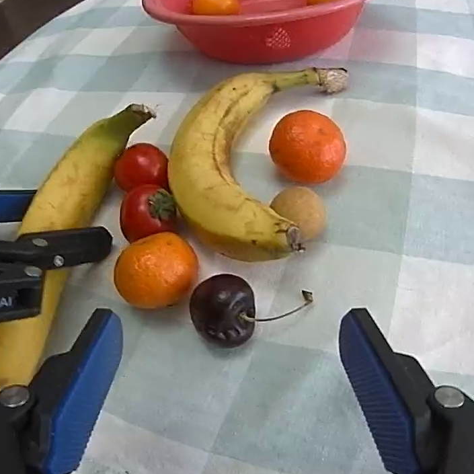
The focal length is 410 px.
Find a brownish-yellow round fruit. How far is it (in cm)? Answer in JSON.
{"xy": [295, 202], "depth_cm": 18.3}
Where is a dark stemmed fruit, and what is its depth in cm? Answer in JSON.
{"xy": [220, 302], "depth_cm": 15.9}
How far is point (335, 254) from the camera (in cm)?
18.9
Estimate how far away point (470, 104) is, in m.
0.229
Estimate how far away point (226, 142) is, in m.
0.226
